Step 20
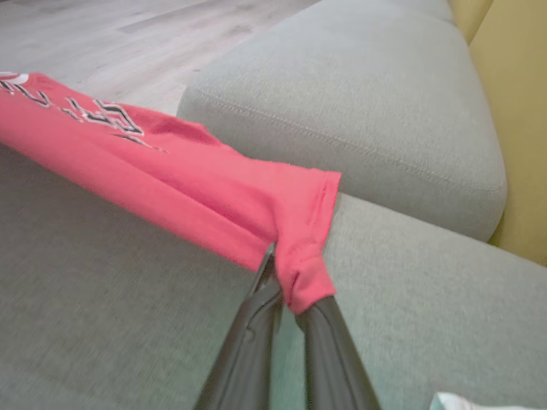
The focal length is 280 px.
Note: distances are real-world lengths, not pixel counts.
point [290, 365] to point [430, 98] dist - 51.4 cm
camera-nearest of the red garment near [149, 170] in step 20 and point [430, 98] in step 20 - the red garment near [149, 170] in step 20
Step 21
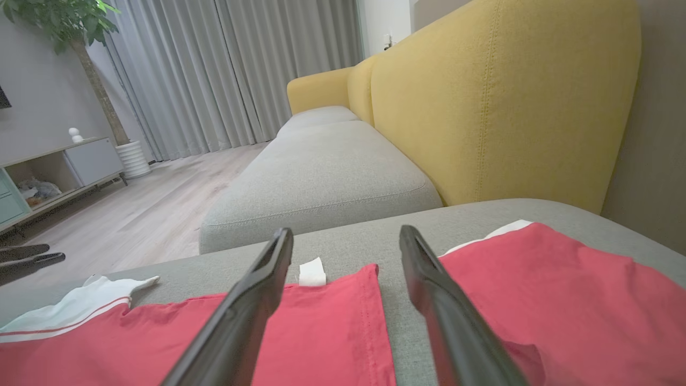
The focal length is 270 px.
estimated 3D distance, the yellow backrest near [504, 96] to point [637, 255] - 29.8 cm
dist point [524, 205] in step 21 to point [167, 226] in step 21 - 165.9 cm
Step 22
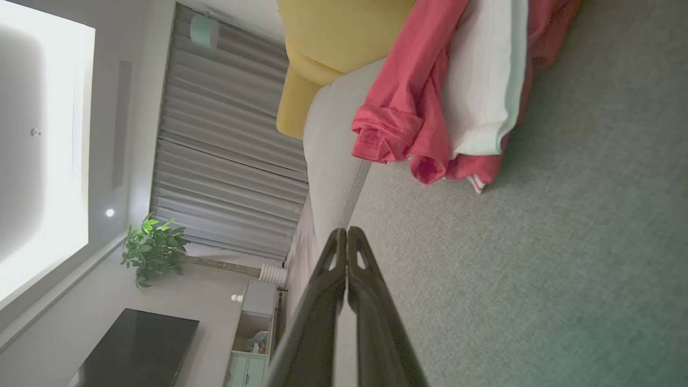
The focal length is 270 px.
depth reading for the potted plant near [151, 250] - 296.8 cm
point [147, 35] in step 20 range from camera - 149.4 cm
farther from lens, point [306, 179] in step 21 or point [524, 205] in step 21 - point [306, 179] in step 21
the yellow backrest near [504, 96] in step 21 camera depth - 44.1 cm
